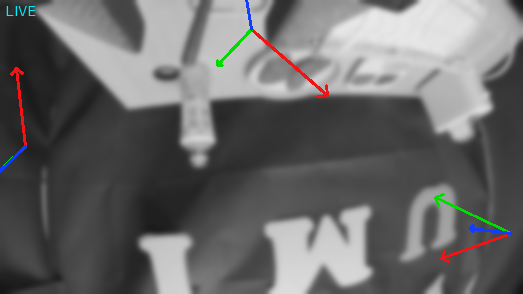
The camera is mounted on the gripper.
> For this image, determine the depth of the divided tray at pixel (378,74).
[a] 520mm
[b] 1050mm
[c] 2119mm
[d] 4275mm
a
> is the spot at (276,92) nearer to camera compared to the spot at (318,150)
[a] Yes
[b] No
a
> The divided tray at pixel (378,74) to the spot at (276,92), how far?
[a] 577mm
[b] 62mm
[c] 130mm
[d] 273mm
d
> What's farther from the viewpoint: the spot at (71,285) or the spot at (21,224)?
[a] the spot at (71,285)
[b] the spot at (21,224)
a
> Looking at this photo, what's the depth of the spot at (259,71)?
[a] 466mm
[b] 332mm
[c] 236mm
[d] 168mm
a
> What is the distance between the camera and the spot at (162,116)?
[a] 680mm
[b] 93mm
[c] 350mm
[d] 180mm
a
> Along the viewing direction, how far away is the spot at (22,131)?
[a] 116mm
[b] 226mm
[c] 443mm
c
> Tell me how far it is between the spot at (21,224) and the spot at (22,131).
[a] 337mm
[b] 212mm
a
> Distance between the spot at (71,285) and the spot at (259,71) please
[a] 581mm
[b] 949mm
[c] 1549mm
b
